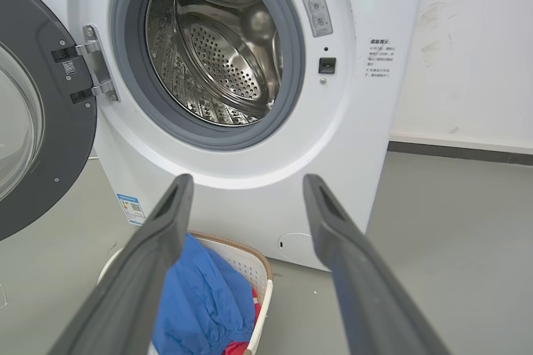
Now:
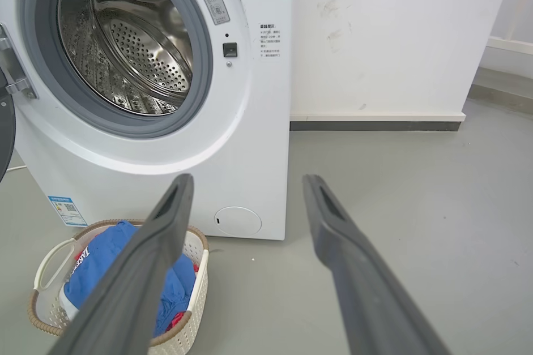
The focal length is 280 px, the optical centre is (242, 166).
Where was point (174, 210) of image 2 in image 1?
on the gripper
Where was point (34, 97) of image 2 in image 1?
[116, 99]
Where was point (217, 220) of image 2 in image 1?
[280, 244]
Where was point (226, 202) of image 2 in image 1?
[294, 227]
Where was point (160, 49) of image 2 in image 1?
[236, 55]
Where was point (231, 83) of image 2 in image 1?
[323, 101]
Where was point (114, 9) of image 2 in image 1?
[195, 13]
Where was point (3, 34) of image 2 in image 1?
[93, 37]
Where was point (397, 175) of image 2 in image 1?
[492, 216]
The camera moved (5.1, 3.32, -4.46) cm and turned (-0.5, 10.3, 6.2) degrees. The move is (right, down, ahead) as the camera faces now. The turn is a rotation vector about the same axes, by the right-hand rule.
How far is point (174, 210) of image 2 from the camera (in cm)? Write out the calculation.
In image 1: it moves with the camera, so can't triangulate
Depth by eye ≈ 9.1 cm
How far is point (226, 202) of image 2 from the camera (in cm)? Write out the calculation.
In image 1: (294, 227)
Lens distortion: small
With the camera's turn undone = (294, 227) rotated by (0.5, -10.3, -6.2) degrees = (249, 220)
Disparity in x = 249 - 226 = 23 px
Pixels from centre = 249 - 242 = 7 px
Depth = (focal length × move right - pixels from centre × move ahead) / disparity = (280 × 5.1 - 7 × (-4.46)) / 23 = (1428 - (-31.22)) / 23 = 1459.22 / 23 = 63.4 cm
